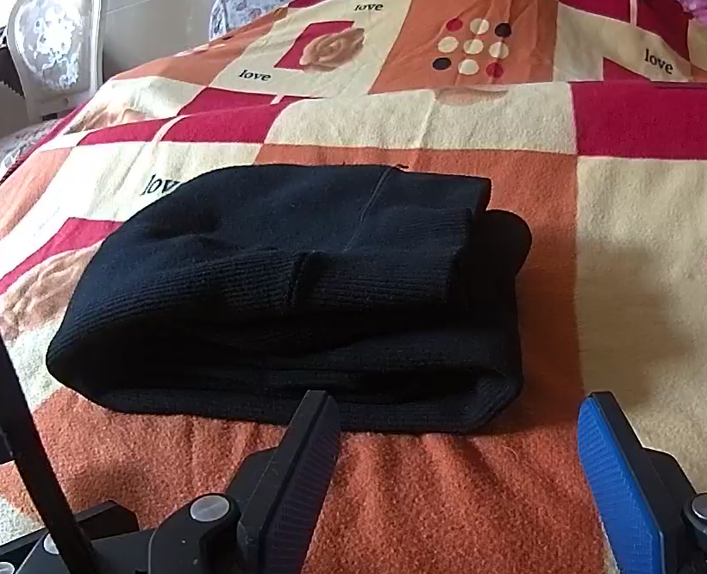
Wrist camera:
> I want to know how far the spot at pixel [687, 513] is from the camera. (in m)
Approx. 0.067 meters.
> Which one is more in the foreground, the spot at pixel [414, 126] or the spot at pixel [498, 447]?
The spot at pixel [498, 447].
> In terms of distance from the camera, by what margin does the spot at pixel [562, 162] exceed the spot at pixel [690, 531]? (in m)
Approx. 0.280 meters.
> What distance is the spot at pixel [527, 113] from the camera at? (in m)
Approx. 0.375 meters.
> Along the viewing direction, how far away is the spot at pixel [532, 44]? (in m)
Approx. 0.731 meters.
